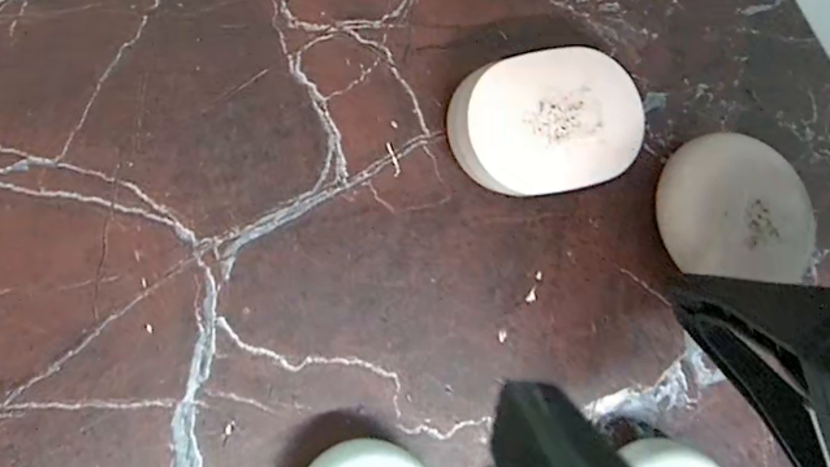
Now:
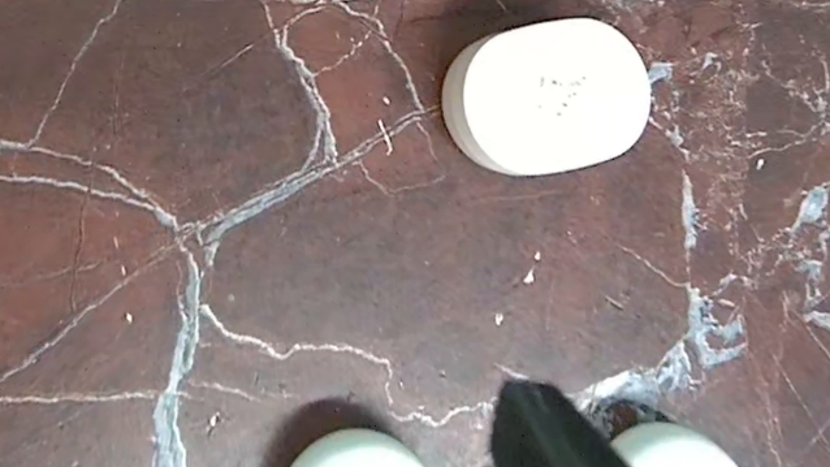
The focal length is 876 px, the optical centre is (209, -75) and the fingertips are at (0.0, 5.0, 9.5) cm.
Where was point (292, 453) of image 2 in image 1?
[303, 461]
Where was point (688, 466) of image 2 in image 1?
out of view
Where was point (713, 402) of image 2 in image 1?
[709, 421]
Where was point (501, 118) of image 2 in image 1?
[502, 139]
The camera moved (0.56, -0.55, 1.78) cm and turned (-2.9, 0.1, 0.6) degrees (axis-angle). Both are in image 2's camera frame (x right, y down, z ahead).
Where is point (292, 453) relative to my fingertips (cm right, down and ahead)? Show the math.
Match in image 1: (303, 461)
Lens distortion: small
Without the rotation = (303, 461) rotated by (2.9, -0.1, -0.6) degrees = (304, 401)
Parallax in y = 401 - 453 = -52 px
Pixels from centre = 401 - (-75) = 476 px
Depth = (focal length * move down - pixels from centre * move ahead) / parallax = (876 * (-0.55) - 476 * 1.78) / (-52) = (-481.8 - 847.28) / (-52) = -1329.08 / (-52) = 25.6 cm
Right of the camera: about 2.4 cm
Down from the camera: about 14.5 cm
From the fingertips = (right, down, depth) - fingertips = (2.4, 14.5, 25.6) - (0.0, 5.0, 9.5) = (2.4, 9.5, 16.1) cm
Between the fingers? no
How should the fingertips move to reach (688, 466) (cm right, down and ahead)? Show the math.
Match in image 1: out of view, so can't triangulate
Estimated depth: about 24.6 cm
Right of the camera: about 13.5 cm
Down from the camera: about 14.3 cm
From the fingertips = (right, down, depth) - fingertips = (13.5, 14.3, 24.6) - (0.0, 5.0, 9.5) = (13.5, 9.3, 15.1) cm
Between the fingers? no
